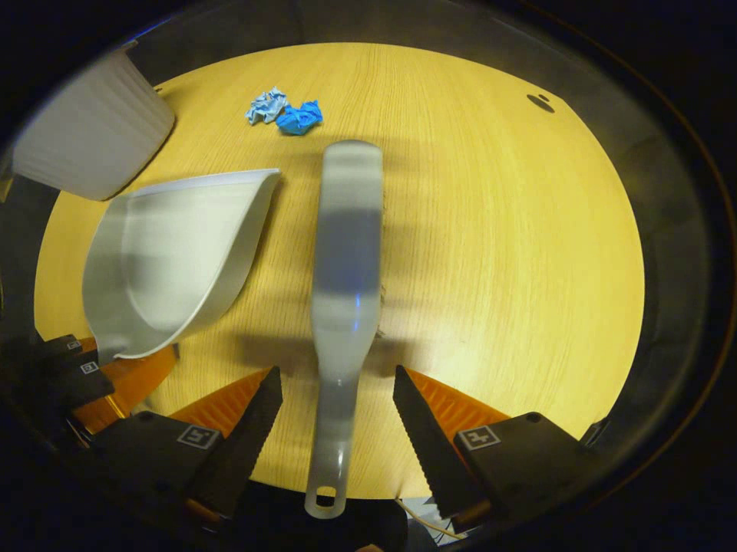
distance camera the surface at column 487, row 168 Approximately 19.2 cm
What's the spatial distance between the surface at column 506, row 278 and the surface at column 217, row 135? Approximately 31.9 cm
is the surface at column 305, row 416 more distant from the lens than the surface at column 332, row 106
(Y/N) N
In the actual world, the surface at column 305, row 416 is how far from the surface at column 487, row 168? Approximately 28.9 cm
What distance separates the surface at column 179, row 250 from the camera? Approximately 16.2 cm
